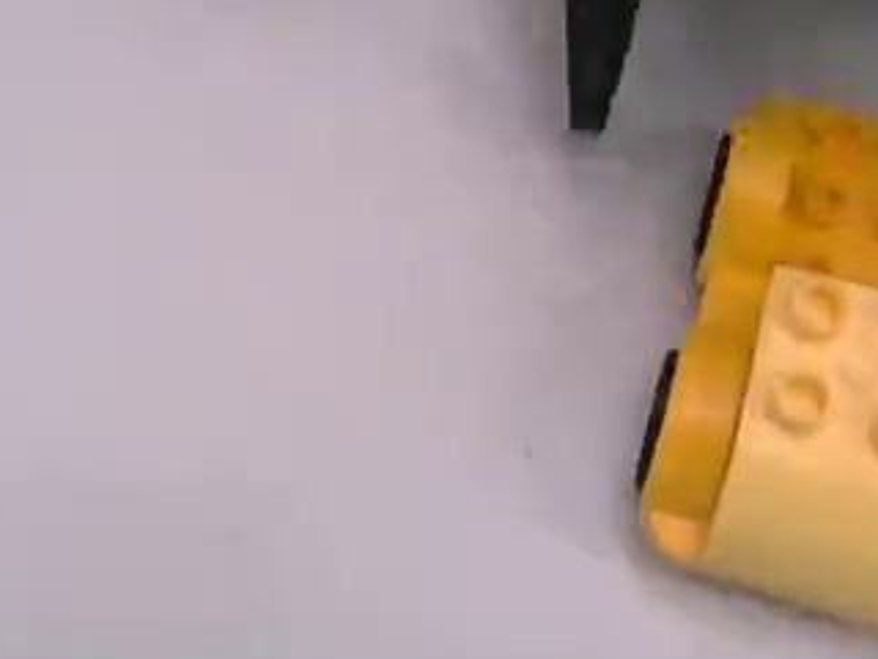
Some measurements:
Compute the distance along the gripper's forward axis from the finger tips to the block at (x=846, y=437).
63 millimetres.
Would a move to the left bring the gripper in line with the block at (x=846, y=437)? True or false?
False.
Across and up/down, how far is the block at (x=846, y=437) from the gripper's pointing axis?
Right: 68 millimetres, down: 29 millimetres.
